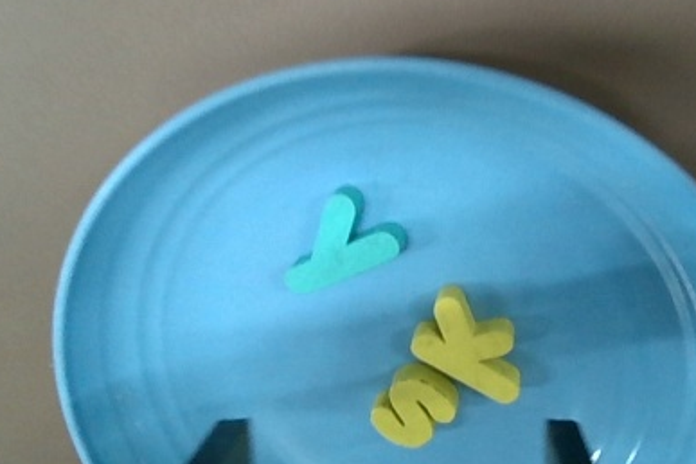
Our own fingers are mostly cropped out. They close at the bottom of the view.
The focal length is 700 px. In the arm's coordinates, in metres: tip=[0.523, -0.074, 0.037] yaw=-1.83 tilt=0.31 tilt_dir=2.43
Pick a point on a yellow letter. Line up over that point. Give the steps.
Yellow letter: at (421, 398)
Going straight down, the gripper lands at: (420, 364)
Error right in the picture ≈ 0.001 m
Error up in the picture ≈ -0.011 m
Picture right, in the arm's axes = (cos(yaw), sin(yaw)) = (cos(-1.83), sin(-1.83)) = (-0.256, -0.967)
Picture up, in the arm's axes = (-sin(yaw), cos(yaw)) = (0.967, -0.256)
Move = error right × picture right + error up × picture up = 0.001 × (-0.256, -0.967) + (-0.011) × (0.967, -0.256) = (-0.011, 0.002) m
Goal = tip + move = (0.523, -0.074) + (-0.011, 0.002) = (0.512, -0.072) m
Length of the move = √((-0.011)² + 0.002²) = 0.011 m
Lined up before the move (within 0.02 m)? 0.011 < 0.02, so yes
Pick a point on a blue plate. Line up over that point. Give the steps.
Blue plate: at (529, 200)
Going straight down, the gripper lands at: (420, 364)
Error right in the picture ≈ 0.030 m
Error up in the picture ≈ 0.048 m
Picture right, in the arm's axes = (cos(yaw), sin(yaw)) = (cos(-1.83), sin(-1.83)) = (-0.256, -0.967)
Picture up, in the arm's axes = (-sin(yaw), cos(yaw)) = (0.967, -0.256)
Move = error right × picture right + error up × picture up = 0.030 × (-0.256, -0.967) + 0.048 × (0.967, -0.256) = (0.039, -0.041) m
Goal = tip + move = (0.523, -0.074) + (0.039, -0.041) = (0.562, -0.115) m
Length of the move = √(0.039² + (-0.041)²) = 0.057 m
Lined up before the move (within 0.02 m)? 0.057 ≥ 0.02, so no
